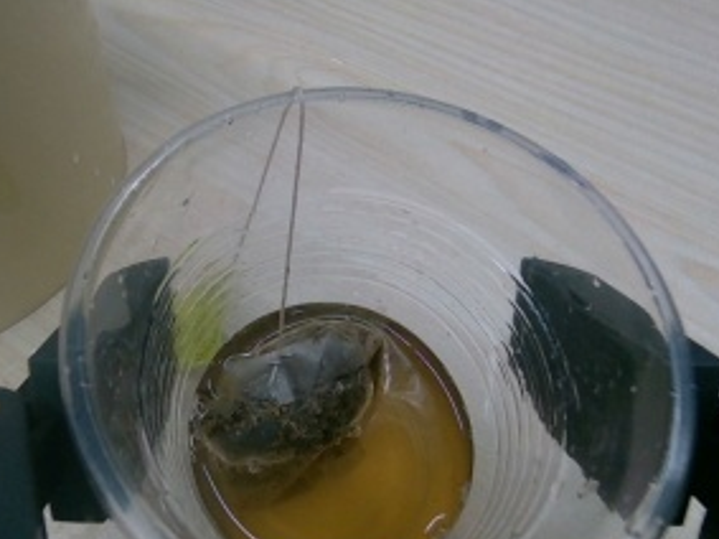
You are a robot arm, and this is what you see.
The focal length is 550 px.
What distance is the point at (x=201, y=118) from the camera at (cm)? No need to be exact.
The camera is 20 cm from the point at (x=201, y=118).
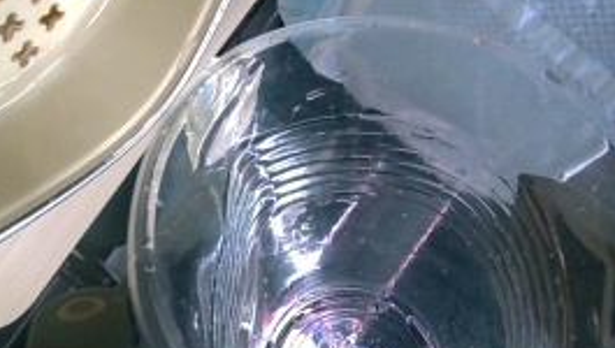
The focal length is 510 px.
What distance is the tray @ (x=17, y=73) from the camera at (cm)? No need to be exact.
The camera is 13 cm from the tray @ (x=17, y=73).
